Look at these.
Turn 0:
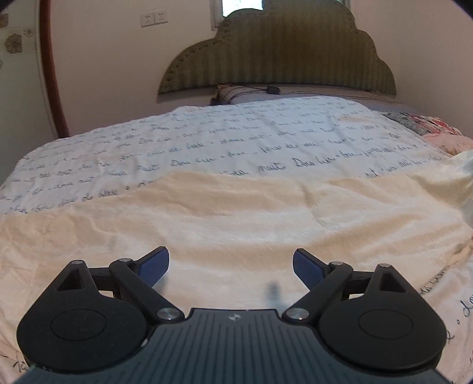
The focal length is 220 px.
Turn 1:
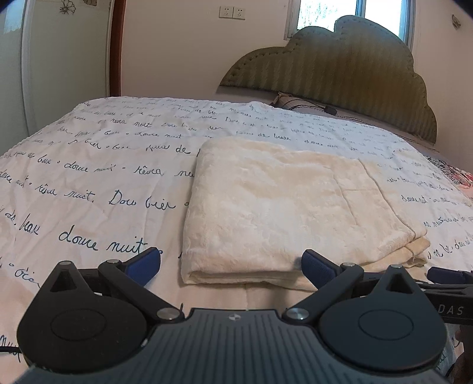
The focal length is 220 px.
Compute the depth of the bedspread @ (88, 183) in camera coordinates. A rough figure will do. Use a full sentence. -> The photo places the bedspread @ (88, 183) at a depth of 24 centimeters.
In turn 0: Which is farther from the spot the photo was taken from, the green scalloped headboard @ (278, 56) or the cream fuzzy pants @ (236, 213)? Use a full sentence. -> Between the green scalloped headboard @ (278, 56) and the cream fuzzy pants @ (236, 213), the greater distance from the camera belongs to the green scalloped headboard.
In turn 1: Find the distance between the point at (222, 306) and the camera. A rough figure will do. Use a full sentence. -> The range from the camera to the point at (222, 306) is 15 centimeters.
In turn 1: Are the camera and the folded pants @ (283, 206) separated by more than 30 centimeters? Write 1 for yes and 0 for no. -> 0
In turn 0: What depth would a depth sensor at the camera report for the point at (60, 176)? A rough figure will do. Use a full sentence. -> The estimated depth of the point at (60, 176) from the camera is 36 centimeters.
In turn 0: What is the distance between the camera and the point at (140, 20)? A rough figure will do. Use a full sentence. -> The point at (140, 20) has a depth from the camera of 94 centimeters.
